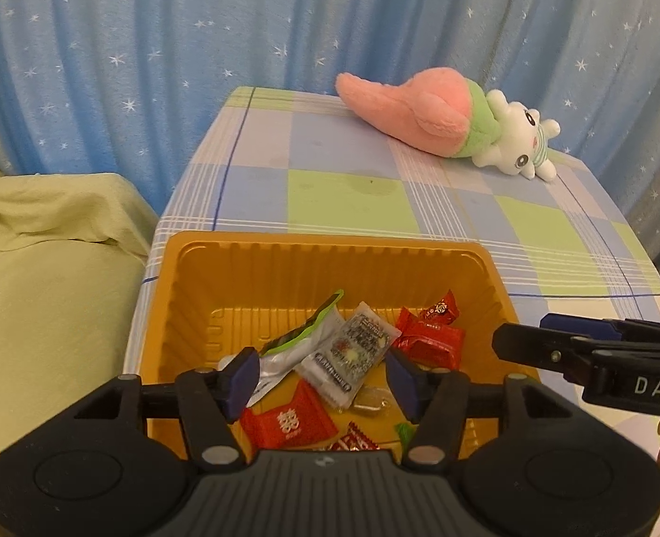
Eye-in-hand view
Let me know whether the green-edged packet at <304, 331> is farther from the camera than 20 in. Yes or no?
=> No
Distance, the orange plastic tray at <314, 256> to the green-edged packet at <304, 331>? Use a full sentence.
=> Measured point to point, the orange plastic tray at <314, 256> and the green-edged packet at <304, 331> are 2 in apart.
The pale green cloth at <41, 272> — depth? Use a full sentence.
=> The range from the camera to the pale green cloth at <41, 272> is 25 in.
Please tell me the depth of the surface at <275, 193> as seen from the camera. Use a full sentence.
=> Looking through the camera, the surface at <275, 193> is about 16 in away.
Distance of the grey nut packet at <349, 351> from the lens? Use a full sentence.
=> The camera is separated from the grey nut packet at <349, 351> by 10 in.
How far away does the orange plastic tray at <314, 256> sit from the point where this was shot? Use a full sentence.
=> Looking through the camera, the orange plastic tray at <314, 256> is about 11 in away.
